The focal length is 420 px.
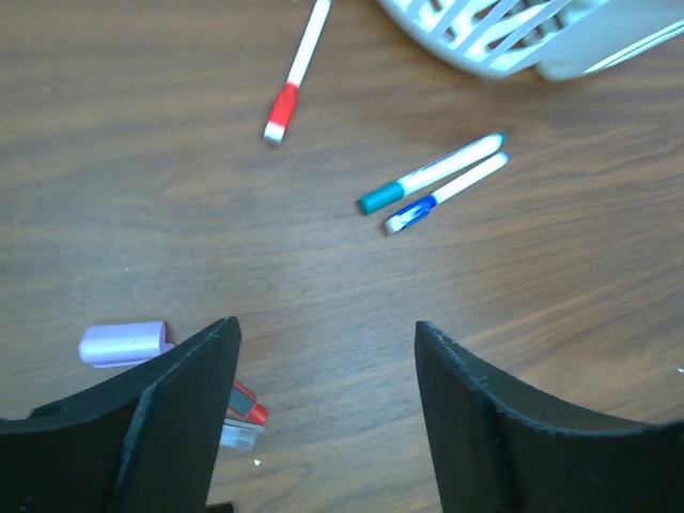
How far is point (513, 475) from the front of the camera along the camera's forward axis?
6.2 cm

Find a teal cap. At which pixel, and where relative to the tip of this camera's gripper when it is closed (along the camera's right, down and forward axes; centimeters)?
[379, 199], offset (2.9, -6.4, 12.6)

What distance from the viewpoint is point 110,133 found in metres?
0.244

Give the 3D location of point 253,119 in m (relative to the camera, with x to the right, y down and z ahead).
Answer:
(-0.061, -0.091, 0.268)

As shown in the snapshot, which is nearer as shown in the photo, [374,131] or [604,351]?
[374,131]

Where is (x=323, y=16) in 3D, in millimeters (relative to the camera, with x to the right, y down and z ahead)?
(-17, -165, 280)

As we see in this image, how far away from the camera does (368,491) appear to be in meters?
0.267

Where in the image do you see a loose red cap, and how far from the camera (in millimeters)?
(259, 415), 246 millimeters

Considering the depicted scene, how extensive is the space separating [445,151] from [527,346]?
0.516 ft

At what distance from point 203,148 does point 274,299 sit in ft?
0.341

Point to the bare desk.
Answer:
[321,278]

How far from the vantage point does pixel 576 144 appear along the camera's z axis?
0.339m

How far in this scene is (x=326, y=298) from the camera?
0.888ft

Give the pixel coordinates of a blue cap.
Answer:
[412,214]

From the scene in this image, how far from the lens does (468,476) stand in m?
0.085

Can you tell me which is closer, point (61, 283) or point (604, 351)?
point (61, 283)

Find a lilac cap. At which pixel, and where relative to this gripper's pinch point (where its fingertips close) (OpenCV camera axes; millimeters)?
(124,343), offset (-110, 20, 69)

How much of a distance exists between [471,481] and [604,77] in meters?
0.391

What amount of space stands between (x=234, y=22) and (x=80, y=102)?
0.352ft

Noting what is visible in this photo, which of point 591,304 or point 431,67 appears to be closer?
point 431,67

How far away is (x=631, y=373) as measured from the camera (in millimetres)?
334

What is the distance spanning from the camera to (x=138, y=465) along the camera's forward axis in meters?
0.075
